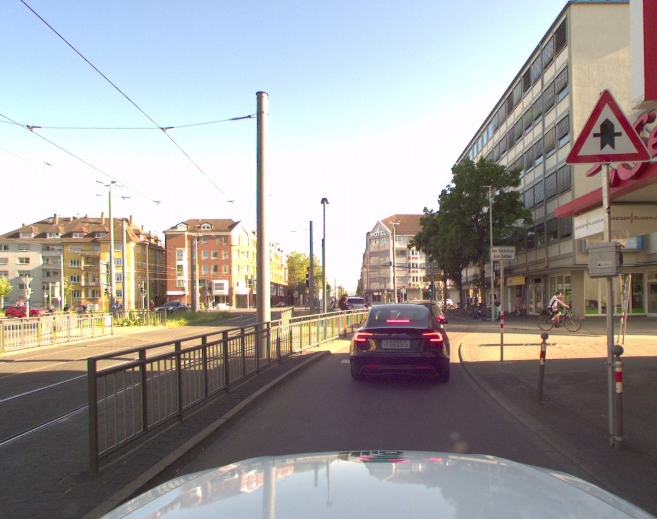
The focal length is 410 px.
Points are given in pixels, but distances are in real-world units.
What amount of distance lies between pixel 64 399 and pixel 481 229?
2727cm

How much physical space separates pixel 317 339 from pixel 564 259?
845 inches

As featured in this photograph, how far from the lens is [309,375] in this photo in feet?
26.1

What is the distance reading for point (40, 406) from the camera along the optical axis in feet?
19.1

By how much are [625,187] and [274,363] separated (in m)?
7.62

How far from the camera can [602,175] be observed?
12.9 ft

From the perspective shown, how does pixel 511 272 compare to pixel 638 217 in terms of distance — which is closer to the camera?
pixel 638 217

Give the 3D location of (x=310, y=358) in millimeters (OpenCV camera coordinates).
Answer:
(-354, 2329, 9472)

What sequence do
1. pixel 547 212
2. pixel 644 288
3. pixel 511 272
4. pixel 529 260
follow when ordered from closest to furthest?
pixel 644 288
pixel 547 212
pixel 529 260
pixel 511 272

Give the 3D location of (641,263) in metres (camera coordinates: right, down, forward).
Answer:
(18.01, 0.21, 21.66)

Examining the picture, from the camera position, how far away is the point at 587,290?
89.1ft

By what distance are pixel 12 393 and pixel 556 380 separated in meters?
9.03

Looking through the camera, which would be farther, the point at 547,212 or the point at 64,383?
the point at 547,212

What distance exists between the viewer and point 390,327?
686 centimetres

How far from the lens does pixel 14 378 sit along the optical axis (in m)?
8.06

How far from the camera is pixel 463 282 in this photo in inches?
1736

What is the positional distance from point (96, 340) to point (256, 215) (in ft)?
31.9

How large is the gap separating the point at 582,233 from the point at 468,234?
784 inches

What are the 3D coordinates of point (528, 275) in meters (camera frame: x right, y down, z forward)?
(14.46, 1.11, 27.76)

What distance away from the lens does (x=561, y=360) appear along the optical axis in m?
8.64

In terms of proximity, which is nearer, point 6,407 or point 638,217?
point 6,407

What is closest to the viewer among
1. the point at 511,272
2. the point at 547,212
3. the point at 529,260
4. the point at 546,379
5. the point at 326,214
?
the point at 546,379

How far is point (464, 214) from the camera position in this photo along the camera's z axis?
2923 centimetres
